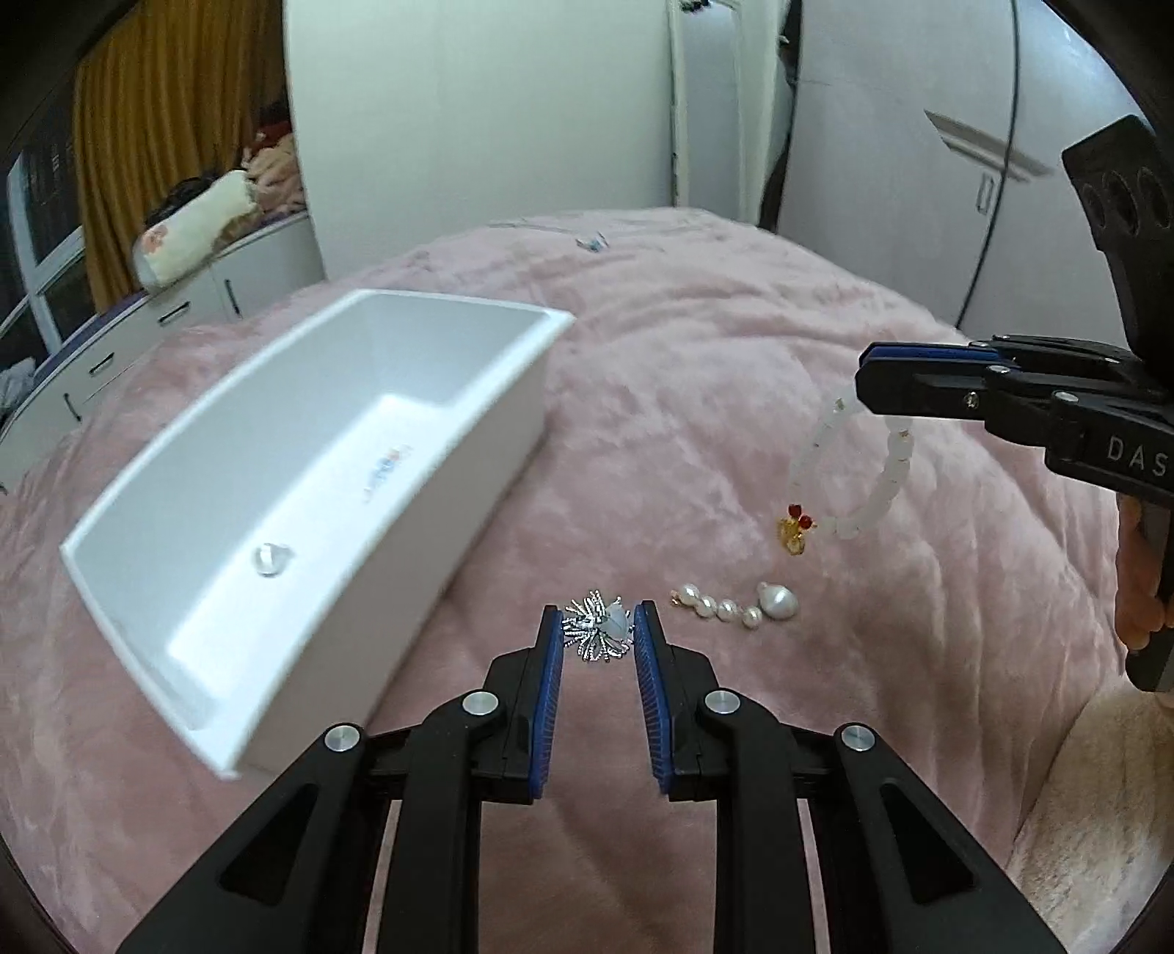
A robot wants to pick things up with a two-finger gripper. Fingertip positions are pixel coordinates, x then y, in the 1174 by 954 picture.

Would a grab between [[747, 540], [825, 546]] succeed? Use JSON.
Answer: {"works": true}

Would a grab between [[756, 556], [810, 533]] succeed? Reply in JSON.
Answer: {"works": true}

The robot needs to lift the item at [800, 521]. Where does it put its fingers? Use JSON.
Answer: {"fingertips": [[759, 529], [813, 564]]}

